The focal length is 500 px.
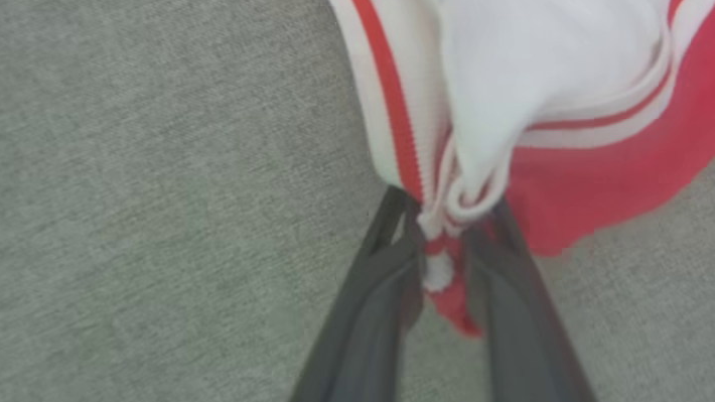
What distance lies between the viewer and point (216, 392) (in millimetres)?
152

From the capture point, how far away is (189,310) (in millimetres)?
152

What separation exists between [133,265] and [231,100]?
53 millimetres

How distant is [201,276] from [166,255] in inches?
0.45

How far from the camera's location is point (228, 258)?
0.493 ft

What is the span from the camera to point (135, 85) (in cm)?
15.3

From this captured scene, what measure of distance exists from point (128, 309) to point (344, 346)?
4.10 inches

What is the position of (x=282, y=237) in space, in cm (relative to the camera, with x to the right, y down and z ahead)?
(-2.0, 1.0, 14.9)

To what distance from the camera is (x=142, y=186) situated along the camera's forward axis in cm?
15.2

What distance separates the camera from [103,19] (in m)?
0.154

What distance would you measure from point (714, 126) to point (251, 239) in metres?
0.142

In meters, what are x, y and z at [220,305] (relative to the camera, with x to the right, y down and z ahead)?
(-0.037, 0.028, 0.151)

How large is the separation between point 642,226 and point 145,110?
0.151m

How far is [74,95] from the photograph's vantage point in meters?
0.155

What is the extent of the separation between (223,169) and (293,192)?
0.068ft

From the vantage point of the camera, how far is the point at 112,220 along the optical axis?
0.503ft

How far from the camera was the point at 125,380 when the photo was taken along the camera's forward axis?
0.154 meters

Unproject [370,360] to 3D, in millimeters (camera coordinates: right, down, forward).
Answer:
(2, 21, 68)
